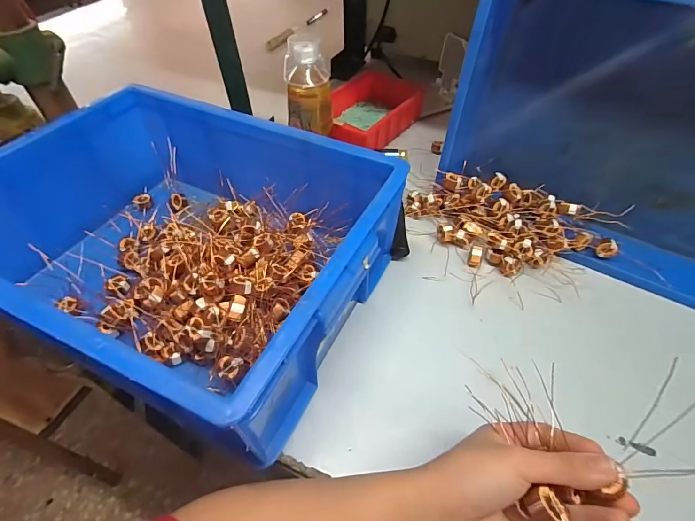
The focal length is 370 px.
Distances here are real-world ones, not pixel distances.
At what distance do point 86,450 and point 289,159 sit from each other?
105.5 centimetres

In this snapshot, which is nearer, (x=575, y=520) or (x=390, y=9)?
(x=575, y=520)

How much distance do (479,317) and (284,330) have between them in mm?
272

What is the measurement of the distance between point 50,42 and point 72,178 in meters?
0.171

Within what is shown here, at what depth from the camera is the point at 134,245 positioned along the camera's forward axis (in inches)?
19.06

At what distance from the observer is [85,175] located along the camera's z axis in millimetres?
497

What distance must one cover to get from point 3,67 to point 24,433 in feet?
2.069

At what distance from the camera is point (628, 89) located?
0.532m

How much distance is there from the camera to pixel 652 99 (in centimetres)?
51.0

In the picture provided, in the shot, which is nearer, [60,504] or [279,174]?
[279,174]

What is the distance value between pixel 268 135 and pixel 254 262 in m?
0.159

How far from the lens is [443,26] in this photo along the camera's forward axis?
2.552ft

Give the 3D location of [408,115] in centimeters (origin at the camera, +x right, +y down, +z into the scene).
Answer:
(11.0, -26.0, 67.4)

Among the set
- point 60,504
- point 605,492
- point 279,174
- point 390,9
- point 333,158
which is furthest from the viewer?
point 60,504

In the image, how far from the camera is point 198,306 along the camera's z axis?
1.255 feet

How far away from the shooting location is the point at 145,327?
15.64 inches

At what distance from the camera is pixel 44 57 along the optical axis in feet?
1.573

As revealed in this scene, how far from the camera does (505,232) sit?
0.484 m

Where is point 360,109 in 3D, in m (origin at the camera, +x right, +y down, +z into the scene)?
(0.025, -0.291, 0.723)

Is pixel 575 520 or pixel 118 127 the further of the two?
pixel 118 127

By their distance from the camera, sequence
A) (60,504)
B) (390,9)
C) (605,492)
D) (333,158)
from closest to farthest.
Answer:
(605,492)
(333,158)
(390,9)
(60,504)

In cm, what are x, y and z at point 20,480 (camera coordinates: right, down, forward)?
(-81.9, 55.3, 94.0)

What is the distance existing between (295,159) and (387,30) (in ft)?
1.734
